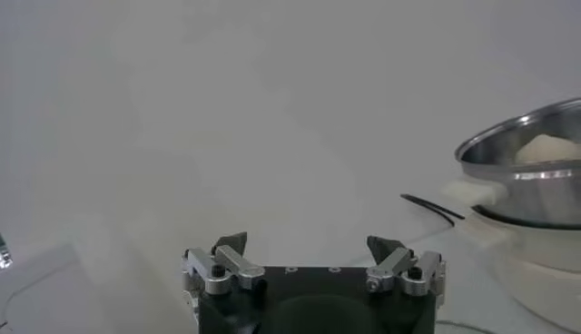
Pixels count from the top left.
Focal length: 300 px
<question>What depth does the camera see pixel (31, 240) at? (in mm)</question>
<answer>618 millimetres.</answer>
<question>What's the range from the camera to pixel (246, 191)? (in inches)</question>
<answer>25.5 inches.</answer>
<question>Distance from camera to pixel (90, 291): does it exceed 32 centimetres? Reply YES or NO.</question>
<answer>YES.</answer>
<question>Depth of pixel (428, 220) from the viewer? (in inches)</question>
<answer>26.7 inches.</answer>
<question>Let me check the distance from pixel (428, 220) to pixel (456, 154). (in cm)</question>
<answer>28.1 centimetres.</answer>
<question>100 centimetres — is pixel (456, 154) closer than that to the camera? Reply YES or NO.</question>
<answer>YES.</answer>
